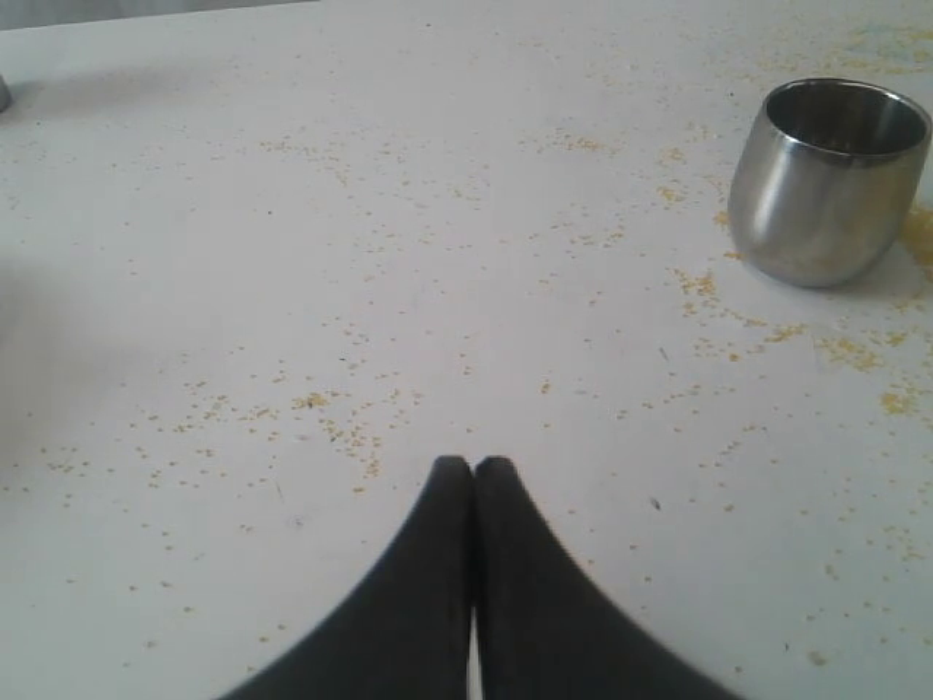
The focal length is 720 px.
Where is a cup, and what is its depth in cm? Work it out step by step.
Location: (834, 156)
Opposite edges: (787, 281), (862, 83)
Apparent size = √((862 - 787)² + (281 - 83)²) = 212 px
Actual size ≈ 9.3 cm
Distance from the camera = focal length · actual size / apparent size = 720 · 9.3 / 212 = 31.6 cm
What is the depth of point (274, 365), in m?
0.324
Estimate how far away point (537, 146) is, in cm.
45.0
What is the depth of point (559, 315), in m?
0.337
